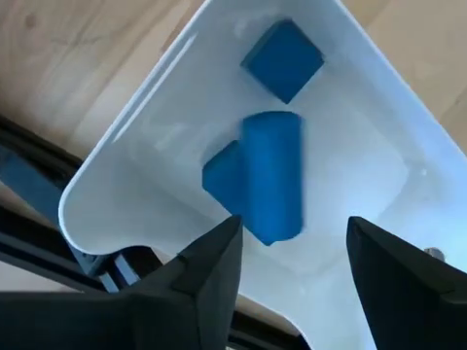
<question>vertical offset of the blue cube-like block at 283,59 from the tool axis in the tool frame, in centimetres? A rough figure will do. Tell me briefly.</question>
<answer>It's 6 centimetres up.</answer>
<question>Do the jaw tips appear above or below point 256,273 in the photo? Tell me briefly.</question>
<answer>In the photo, the jaw tips are above point 256,273.</answer>
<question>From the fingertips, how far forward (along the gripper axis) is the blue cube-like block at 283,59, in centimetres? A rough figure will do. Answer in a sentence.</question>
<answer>The forward offset of the blue cube-like block at 283,59 from the gripper's fingertips along the approach axis is 8 centimetres.</answer>
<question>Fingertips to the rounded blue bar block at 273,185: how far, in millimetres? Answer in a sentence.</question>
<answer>The distance from the fingertips to the rounded blue bar block at 273,185 is 75 millimetres.</answer>
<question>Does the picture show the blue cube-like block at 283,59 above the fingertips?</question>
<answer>Yes.</answer>
